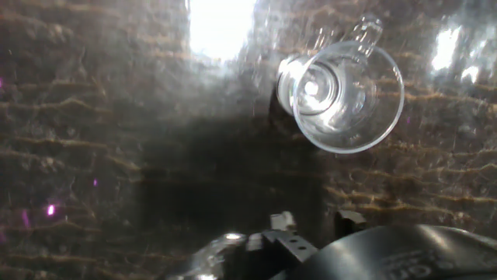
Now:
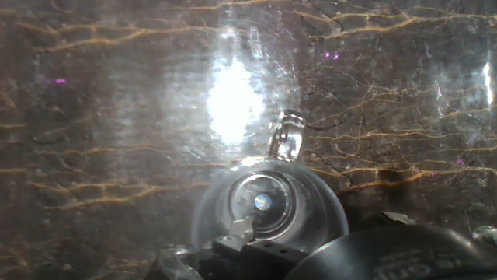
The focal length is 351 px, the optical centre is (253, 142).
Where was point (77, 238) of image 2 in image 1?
[155, 82]
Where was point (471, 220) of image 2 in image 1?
[457, 137]
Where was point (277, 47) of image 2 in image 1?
out of view
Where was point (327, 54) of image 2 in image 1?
out of view
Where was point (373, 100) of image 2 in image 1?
[419, 25]
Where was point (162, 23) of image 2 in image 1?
out of view
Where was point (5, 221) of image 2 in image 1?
[93, 52]
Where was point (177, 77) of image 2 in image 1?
out of view
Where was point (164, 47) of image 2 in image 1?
out of view
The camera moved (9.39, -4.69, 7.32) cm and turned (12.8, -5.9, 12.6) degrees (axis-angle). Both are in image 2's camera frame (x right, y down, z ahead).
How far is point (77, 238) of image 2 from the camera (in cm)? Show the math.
In image 1: (155, 82)
Lens distortion: small
With the camera's turn undone = (155, 82) rotated by (-12.8, 5.9, -12.6) degrees = (192, 179)
Parallax in x = 192 − 77 = 115 px
Pixels from centre = 192 − 253 = -61 px
Depth = (focal length × move right − pixels from centre × move ahead) / parallax = (351 × 9.39 − (-61) × 7.32) / 115 = (3295.89 − (-446.52)) / 115 = 3742.41 / 115 = 32.5 cm
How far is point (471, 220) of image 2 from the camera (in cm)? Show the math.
In image 1: (457, 137)
Lens distortion: small
With the camera's turn undone = (457, 137) rotated by (-12.8, 5.9, -12.6) degrees = (513, 166)
Parallax in y = 166 − 220 = -54 px
Pixels from centre = 166 − 142 = 24 px
Depth = (focal length × move down − pixels from centre × move ahead) / parallax = (351 × (-4.69) − 24 × 7.32) / (-54) = (-1646.19 − 175.68) / (-54) = -1821.87 / (-54) = 33.7 cm
